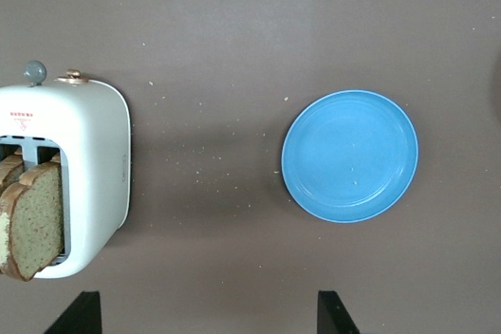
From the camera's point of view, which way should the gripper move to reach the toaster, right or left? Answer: left
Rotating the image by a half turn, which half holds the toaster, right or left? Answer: right
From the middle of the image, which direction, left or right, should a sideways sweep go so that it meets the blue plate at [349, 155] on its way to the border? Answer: right
